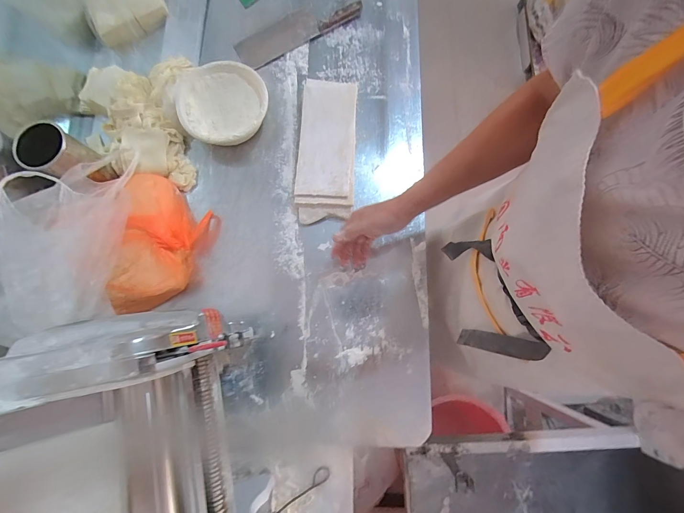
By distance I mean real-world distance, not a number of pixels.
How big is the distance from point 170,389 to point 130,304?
34.4 centimetres

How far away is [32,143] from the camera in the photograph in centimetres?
66.7

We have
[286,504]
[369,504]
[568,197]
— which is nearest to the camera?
[568,197]

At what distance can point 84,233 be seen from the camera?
568 mm

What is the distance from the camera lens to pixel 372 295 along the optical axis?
67.8 cm

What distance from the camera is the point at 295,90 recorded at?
787mm

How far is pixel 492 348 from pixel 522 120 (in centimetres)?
33.8

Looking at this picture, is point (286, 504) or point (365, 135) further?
point (365, 135)

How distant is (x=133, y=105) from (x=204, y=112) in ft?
0.47

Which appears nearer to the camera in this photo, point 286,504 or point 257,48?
point 286,504

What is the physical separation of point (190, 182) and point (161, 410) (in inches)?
20.33

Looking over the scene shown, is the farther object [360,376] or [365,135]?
[365,135]

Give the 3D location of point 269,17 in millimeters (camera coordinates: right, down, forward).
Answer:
(-204, -666, 892)

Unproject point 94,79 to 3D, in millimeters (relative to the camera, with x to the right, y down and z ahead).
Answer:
(-571, -407, 737)

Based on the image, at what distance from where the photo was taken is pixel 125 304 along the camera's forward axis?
63.5 cm

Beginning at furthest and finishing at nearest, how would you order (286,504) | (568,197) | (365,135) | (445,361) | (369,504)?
1. (369,504)
2. (445,361)
3. (365,135)
4. (286,504)
5. (568,197)

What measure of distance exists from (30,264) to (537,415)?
170.1 centimetres

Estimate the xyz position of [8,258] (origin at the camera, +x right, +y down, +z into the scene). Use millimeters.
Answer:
(-528, 3, 506)

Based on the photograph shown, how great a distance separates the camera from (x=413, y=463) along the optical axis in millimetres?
882

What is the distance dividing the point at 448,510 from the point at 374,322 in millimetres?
622

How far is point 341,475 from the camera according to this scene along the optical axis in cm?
61.6

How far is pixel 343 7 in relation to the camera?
82.1cm

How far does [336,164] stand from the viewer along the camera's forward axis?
68.5cm
